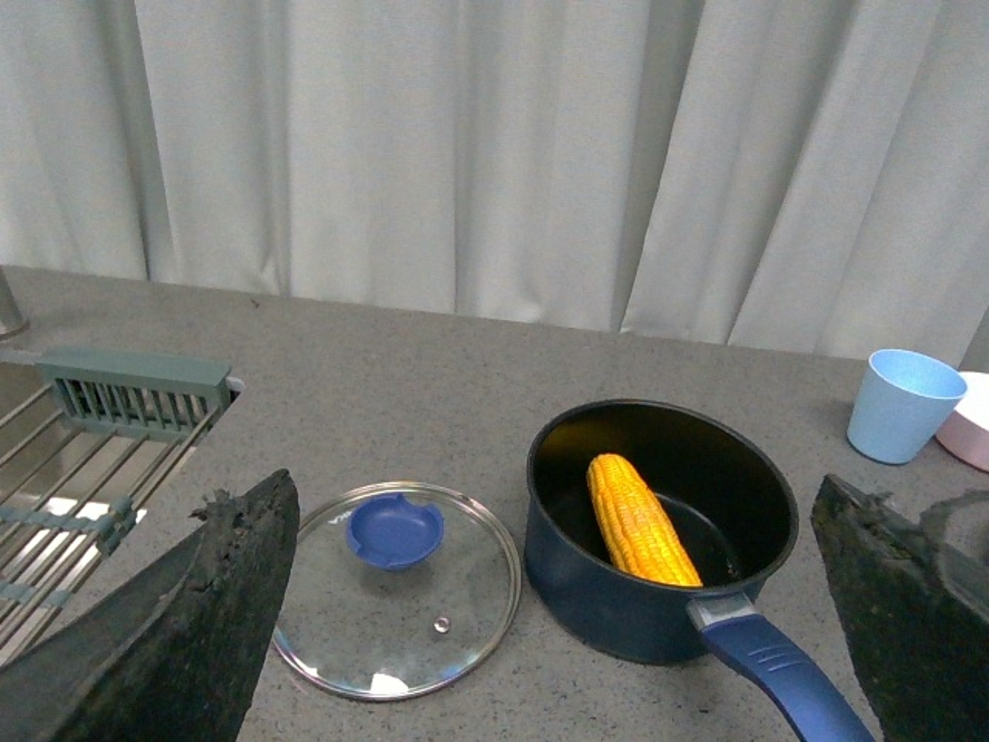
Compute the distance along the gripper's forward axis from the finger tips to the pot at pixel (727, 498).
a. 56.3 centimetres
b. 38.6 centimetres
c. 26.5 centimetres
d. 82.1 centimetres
c.
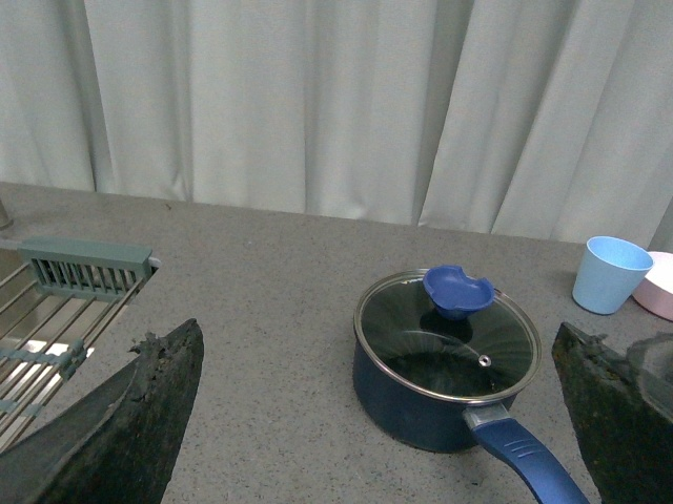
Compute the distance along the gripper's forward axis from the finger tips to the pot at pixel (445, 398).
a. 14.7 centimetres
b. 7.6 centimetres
a.
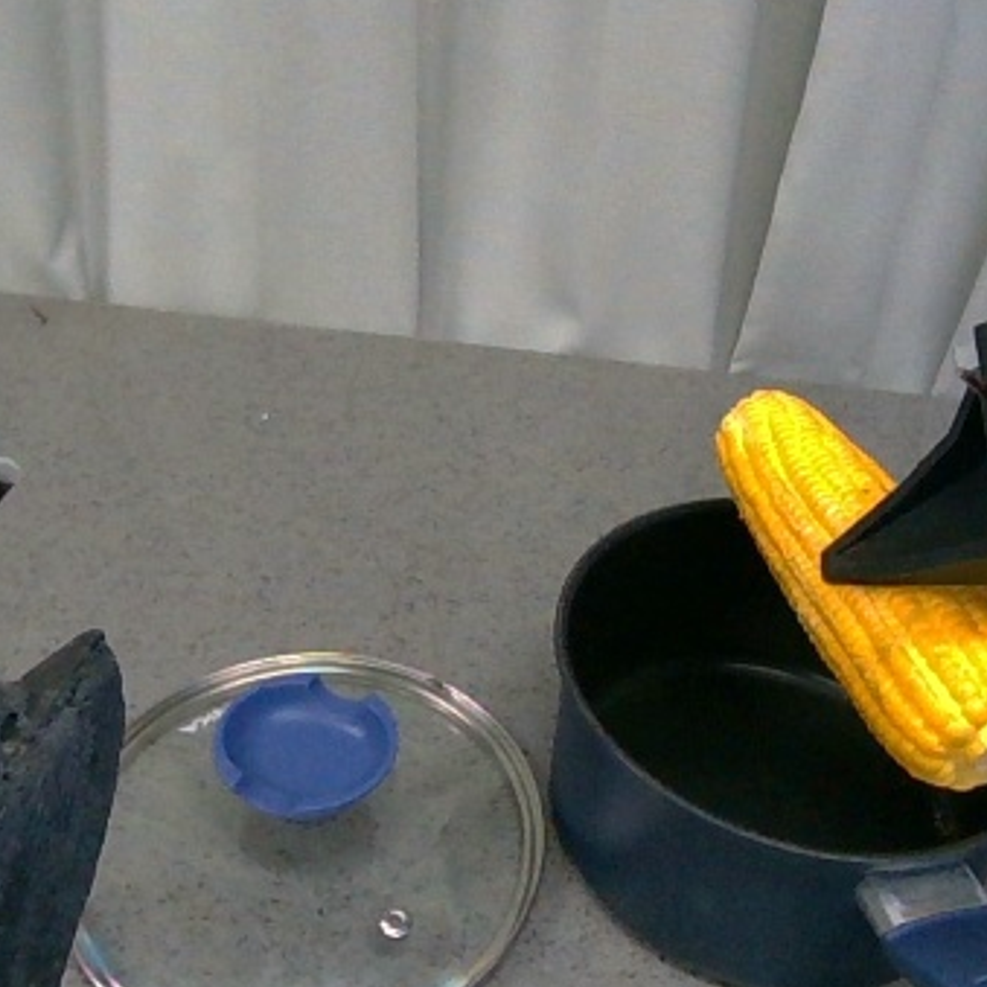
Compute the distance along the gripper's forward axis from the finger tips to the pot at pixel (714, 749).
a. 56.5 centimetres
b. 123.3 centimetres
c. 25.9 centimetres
c.
